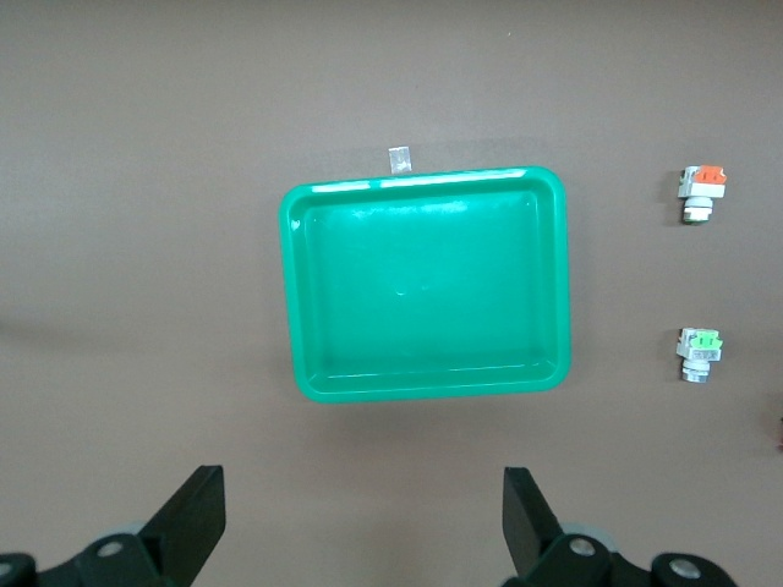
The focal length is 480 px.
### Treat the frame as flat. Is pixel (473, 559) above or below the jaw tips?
Pixel (473, 559) appears below the jaw tips in the frame.

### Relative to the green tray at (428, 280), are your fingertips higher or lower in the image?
In the image, the fingertips appear lower than the green tray at (428, 280).

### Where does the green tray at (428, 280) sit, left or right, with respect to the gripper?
Easy: right.

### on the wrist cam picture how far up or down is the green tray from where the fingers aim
Just 47mm up.

